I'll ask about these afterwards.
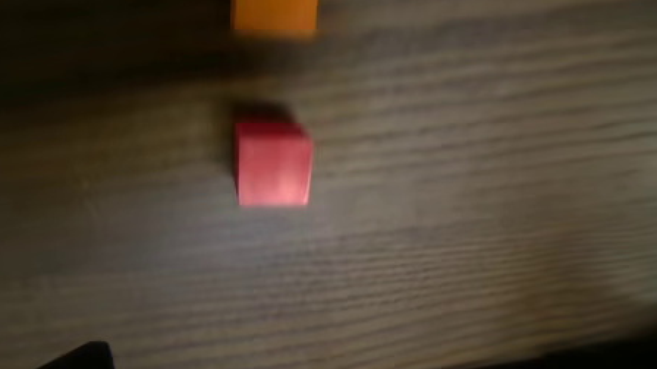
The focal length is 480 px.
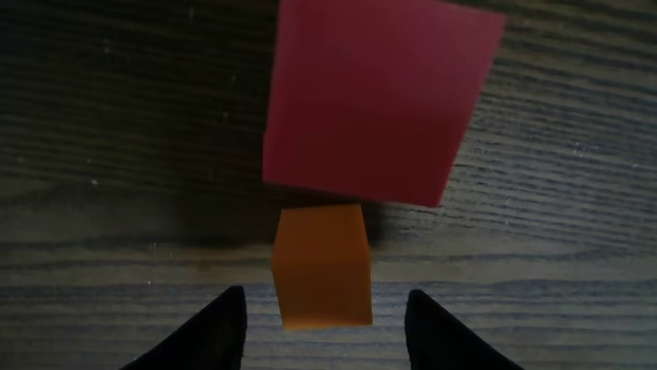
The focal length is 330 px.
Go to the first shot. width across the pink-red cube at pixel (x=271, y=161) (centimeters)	2.6
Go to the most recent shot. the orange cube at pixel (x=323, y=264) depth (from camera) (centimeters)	8.5
